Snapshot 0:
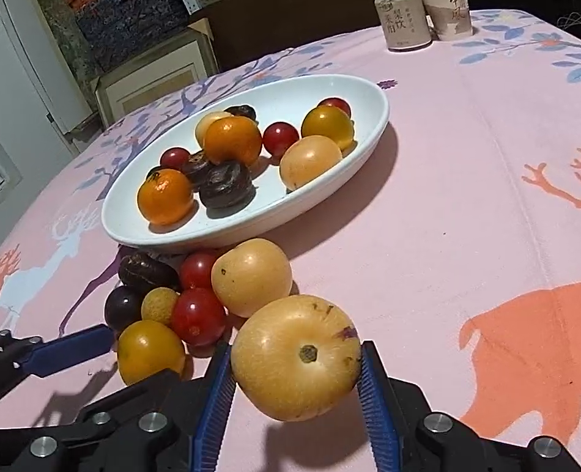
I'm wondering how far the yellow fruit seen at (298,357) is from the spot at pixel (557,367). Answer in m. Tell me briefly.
Approximately 0.106 metres.
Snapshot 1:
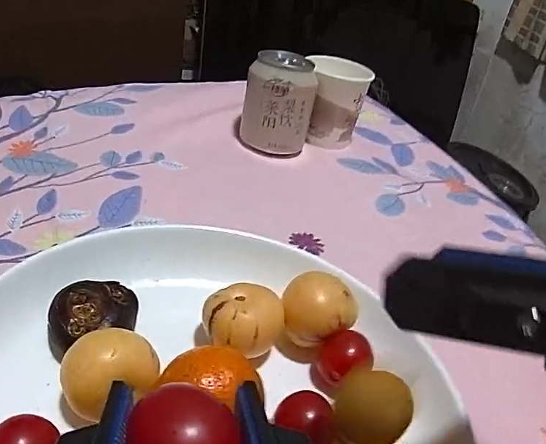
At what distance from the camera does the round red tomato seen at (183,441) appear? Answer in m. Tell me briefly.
I'd say 0.091 metres.
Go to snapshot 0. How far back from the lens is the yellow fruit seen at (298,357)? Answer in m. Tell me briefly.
0.105 metres or so.
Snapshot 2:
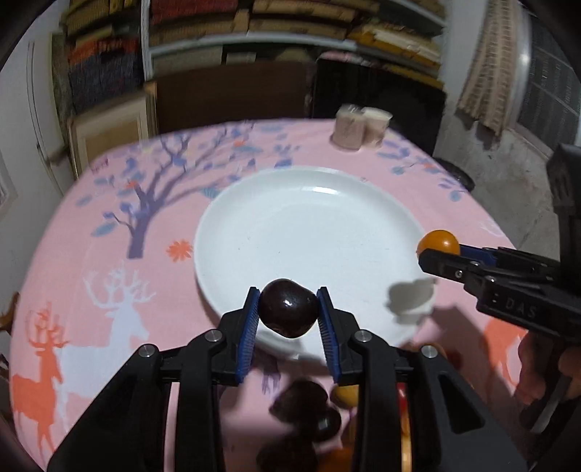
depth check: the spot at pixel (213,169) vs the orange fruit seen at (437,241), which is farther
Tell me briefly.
The spot at pixel (213,169) is farther.
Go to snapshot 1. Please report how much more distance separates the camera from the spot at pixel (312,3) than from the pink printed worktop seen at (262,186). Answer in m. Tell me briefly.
Around 0.769 metres, I think.
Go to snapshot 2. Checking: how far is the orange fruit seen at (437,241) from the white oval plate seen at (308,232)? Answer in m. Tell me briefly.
0.149 metres or so.
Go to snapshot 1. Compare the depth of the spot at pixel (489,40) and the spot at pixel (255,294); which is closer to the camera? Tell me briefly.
I'd say the spot at pixel (255,294).
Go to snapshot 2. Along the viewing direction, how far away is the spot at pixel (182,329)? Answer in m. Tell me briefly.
I'd say 0.177 metres.
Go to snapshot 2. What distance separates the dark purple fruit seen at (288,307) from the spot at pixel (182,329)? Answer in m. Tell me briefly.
Close to 0.132 metres.
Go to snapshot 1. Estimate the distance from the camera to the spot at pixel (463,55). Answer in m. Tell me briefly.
Roughly 1.468 metres from the viewpoint.
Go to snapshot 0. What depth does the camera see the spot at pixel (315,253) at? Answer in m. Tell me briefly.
Looks like 0.219 metres.
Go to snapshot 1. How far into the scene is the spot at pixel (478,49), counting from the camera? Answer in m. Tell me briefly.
Maybe 1.503 metres.
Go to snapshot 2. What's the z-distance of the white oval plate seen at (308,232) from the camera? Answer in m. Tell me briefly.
About 0.263 metres from the camera.
